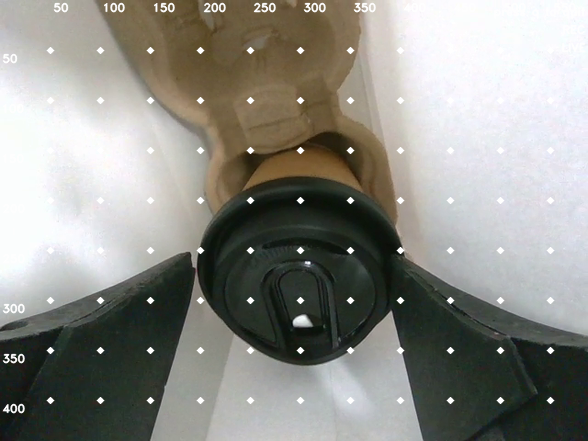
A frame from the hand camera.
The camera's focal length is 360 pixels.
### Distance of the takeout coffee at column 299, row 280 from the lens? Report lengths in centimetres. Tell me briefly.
Depth: 13.1 centimetres.

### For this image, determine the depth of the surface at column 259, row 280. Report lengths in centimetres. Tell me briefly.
The surface at column 259, row 280 sits about 13.2 centimetres away.

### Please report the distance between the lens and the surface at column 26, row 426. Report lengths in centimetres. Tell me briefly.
Depth: 6.6 centimetres.

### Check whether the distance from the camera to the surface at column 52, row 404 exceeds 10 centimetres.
nope

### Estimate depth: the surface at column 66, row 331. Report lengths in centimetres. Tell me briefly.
The depth is 7.3 centimetres.

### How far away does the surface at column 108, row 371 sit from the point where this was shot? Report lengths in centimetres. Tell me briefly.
Estimated at 8.7 centimetres.

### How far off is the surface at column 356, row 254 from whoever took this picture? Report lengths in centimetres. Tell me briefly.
It's roughly 12.5 centimetres from the lens.

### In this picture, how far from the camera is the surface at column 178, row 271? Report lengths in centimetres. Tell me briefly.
13.4 centimetres or so.

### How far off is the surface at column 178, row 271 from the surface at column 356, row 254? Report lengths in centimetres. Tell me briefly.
Just about 6.6 centimetres.

